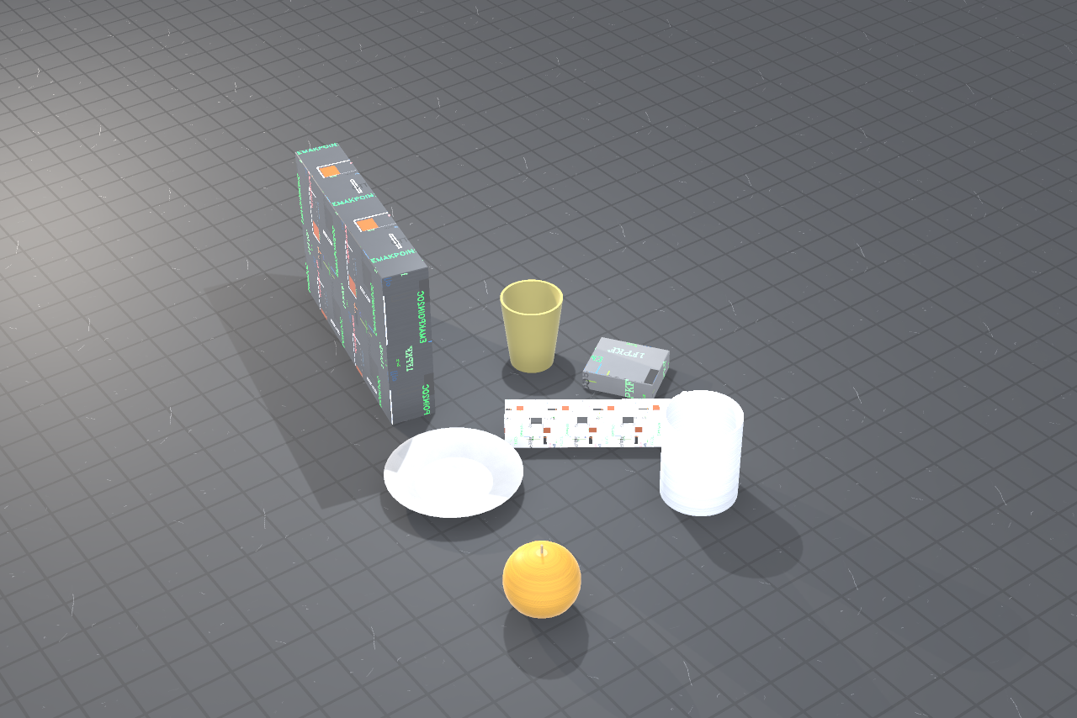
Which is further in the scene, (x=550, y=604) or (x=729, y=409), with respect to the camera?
(x=729, y=409)

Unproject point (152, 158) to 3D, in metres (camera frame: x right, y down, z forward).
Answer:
(-0.562, -0.292, 2.612)

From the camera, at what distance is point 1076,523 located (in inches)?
77.49

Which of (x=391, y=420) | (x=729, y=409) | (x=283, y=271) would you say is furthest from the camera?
(x=283, y=271)

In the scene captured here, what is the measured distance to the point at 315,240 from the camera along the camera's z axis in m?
2.23

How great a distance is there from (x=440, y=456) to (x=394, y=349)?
134 millimetres

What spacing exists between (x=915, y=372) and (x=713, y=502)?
1.230ft

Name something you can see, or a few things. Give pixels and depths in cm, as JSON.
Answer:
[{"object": "plate", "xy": [453, 472], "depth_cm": 203.5}]

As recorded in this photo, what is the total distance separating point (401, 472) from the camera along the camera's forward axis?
2.02 metres

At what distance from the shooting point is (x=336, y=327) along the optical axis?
224.2 cm

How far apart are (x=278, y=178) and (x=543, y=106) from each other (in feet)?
1.43

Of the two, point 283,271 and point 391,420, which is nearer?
point 391,420

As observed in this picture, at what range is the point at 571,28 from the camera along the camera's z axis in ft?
9.66

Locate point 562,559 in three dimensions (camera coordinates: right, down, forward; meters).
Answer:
(0.024, 0.204, 1.824)

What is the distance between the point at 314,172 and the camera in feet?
7.12

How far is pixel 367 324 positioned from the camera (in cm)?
209.8

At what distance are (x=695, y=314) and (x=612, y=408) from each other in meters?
0.27

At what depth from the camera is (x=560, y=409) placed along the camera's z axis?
6.807 ft
